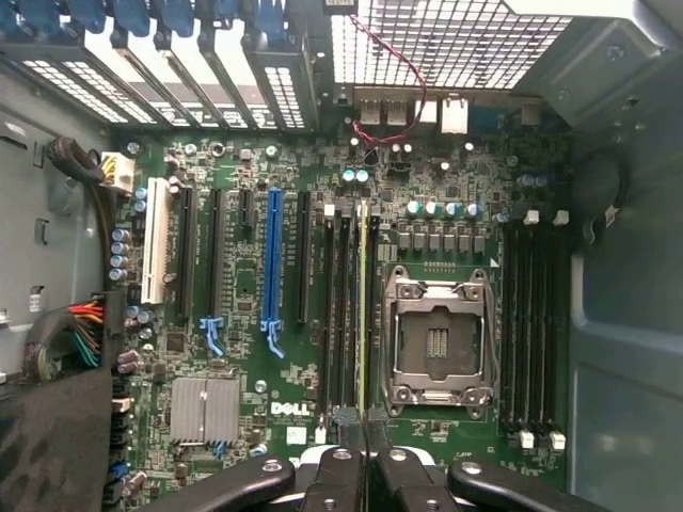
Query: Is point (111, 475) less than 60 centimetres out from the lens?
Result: yes
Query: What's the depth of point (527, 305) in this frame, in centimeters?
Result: approx. 29.1 centimetres
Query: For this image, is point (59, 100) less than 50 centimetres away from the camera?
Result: yes
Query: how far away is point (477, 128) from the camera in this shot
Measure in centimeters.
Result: approx. 29.7 centimetres
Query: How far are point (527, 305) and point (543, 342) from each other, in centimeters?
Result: approx. 2.8 centimetres
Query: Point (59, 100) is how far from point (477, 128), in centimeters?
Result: approx. 27.0 centimetres
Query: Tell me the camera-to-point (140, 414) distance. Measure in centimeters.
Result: approx. 29.2 centimetres
